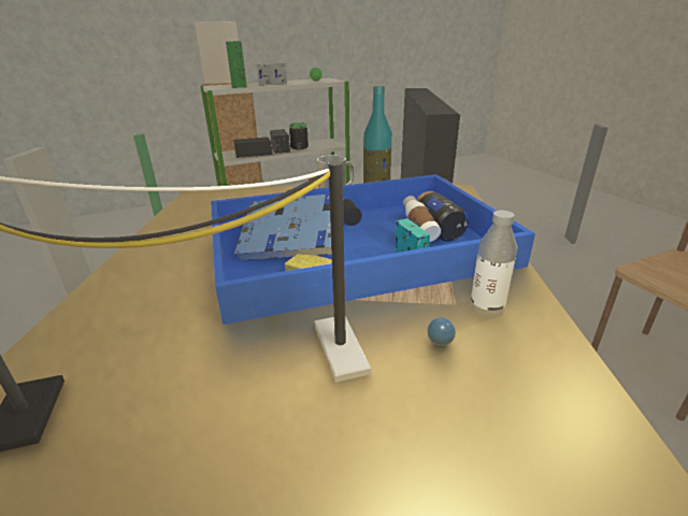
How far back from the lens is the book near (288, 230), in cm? 84.1 centimeters
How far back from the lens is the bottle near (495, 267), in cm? 64.3 centimeters
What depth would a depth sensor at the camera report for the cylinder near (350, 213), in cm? 99.9 centimeters
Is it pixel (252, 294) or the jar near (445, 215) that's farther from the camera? the jar near (445, 215)
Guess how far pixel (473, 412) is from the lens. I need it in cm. 51.9 centimeters
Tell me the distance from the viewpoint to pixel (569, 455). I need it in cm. 46.5 centimeters
